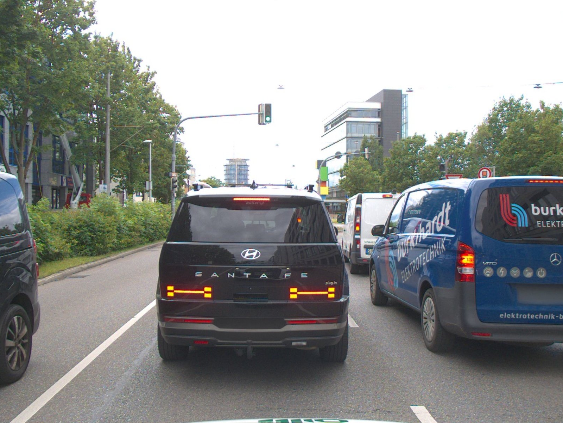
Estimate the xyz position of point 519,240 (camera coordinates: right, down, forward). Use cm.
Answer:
(229, 26, 549)

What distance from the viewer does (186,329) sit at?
15.6 feet

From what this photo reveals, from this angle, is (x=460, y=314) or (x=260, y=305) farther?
(x=460, y=314)

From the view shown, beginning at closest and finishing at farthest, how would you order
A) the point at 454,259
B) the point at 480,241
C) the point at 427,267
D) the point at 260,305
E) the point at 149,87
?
1. the point at 260,305
2. the point at 480,241
3. the point at 454,259
4. the point at 427,267
5. the point at 149,87

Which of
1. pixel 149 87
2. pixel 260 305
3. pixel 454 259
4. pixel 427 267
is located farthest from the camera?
pixel 149 87

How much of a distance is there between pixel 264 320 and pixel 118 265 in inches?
499

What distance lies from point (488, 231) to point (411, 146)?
62185mm

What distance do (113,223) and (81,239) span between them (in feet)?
5.82

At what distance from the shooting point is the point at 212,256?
4.83 m

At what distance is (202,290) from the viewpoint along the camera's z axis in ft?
16.0

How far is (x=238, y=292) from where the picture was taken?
4.88 m

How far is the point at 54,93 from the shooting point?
1074 inches

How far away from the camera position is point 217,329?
15.9 feet

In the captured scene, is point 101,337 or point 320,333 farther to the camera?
point 101,337

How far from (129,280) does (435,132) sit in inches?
2090

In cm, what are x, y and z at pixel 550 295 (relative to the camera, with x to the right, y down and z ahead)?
(261, 78, 556)

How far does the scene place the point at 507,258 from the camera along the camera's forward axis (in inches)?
215

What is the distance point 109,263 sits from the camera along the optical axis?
17188 mm

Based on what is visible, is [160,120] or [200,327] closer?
[200,327]

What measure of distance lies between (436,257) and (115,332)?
13.3 ft

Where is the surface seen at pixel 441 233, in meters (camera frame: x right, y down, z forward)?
(1.74, 0.23, 6.22)

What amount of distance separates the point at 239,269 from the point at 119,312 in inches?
173

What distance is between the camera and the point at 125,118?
1649 inches
